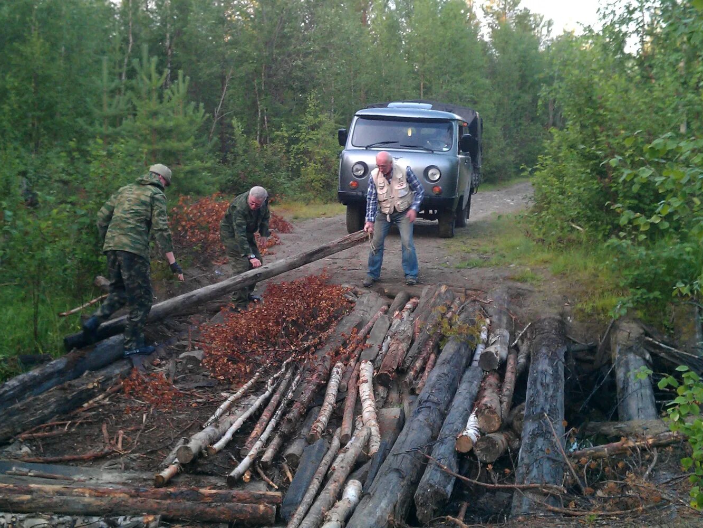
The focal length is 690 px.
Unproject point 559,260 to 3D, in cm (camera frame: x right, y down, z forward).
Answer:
(312, -5, 1045)

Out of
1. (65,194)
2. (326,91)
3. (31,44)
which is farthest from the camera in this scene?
(326,91)

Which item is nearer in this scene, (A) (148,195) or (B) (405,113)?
(A) (148,195)

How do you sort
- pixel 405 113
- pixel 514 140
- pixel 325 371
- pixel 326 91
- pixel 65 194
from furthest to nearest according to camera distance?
pixel 514 140, pixel 326 91, pixel 405 113, pixel 65 194, pixel 325 371

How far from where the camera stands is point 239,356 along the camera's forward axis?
7.64 m

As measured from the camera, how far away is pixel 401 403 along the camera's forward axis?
6.79m

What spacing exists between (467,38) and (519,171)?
26.4ft

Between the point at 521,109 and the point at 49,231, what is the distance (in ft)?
134

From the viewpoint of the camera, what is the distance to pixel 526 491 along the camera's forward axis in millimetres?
4974

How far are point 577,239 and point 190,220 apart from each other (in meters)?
6.40

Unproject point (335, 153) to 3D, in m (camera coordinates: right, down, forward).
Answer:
(-0.59, -3.98, 24.99)

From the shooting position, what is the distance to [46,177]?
1074cm

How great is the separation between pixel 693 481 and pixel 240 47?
2450 cm

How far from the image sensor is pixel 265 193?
9154 millimetres

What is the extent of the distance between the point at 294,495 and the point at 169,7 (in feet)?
76.8

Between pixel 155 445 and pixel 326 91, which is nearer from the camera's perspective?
pixel 155 445

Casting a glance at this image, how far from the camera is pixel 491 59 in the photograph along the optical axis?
45682 millimetres

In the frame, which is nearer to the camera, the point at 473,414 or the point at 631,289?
the point at 473,414

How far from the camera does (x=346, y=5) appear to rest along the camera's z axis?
3575 cm

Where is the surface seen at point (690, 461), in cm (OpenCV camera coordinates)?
(190, 111, 392)

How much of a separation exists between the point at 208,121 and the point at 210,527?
23791 mm

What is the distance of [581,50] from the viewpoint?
11.3 meters

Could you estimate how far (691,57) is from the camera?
10.8 m
